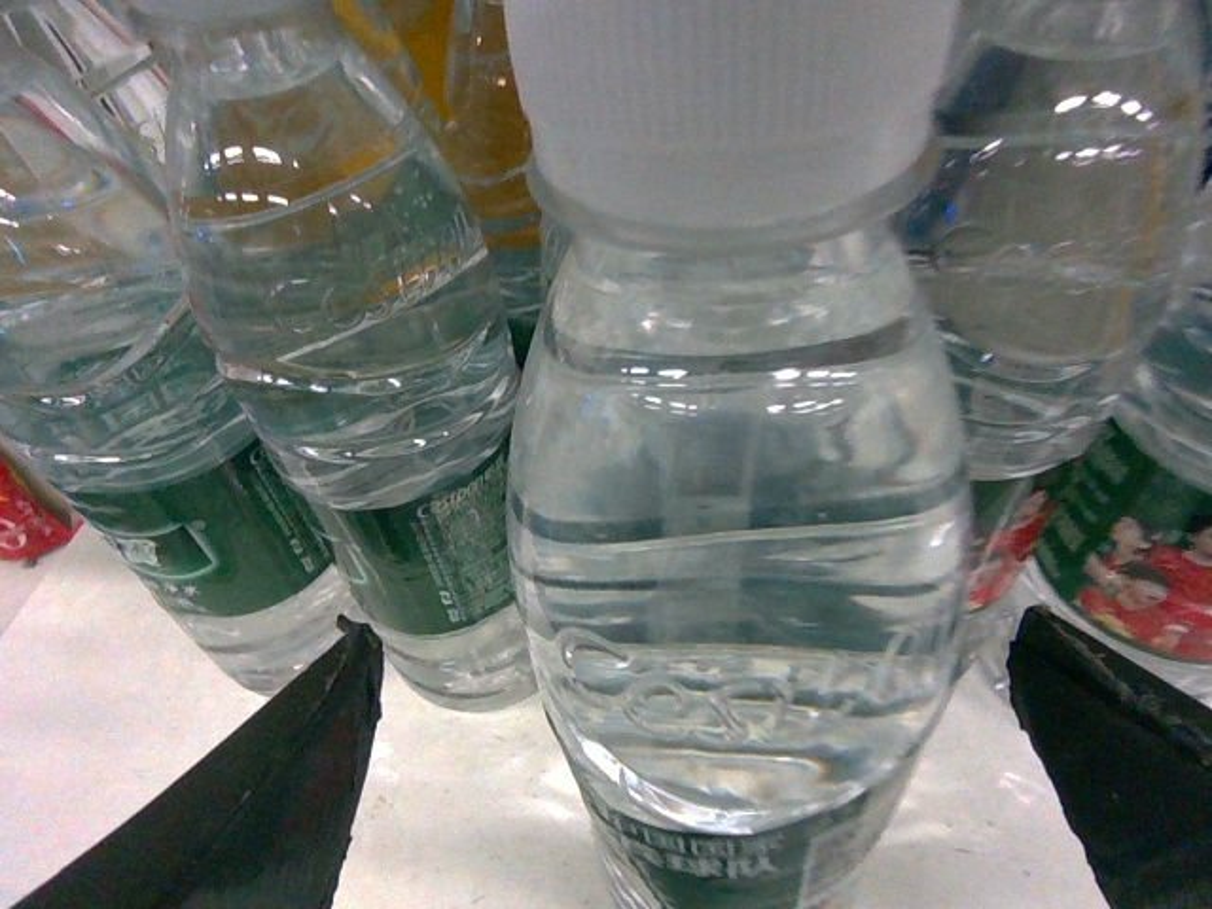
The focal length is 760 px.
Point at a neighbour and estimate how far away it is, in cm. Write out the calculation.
Location: (343, 379)
Edge pixels: (235, 394), (497, 289)
Size in the image = sqrt((497 - 235)^2 + (394 - 289)^2) = 282 px
Physical size: about 5.7 cm
Distance = focal length * physical size / size in the image = 760 * 5.7 / 282 = 15.4 cm
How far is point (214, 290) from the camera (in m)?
0.138
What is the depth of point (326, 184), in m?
0.132
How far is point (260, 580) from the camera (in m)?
0.210
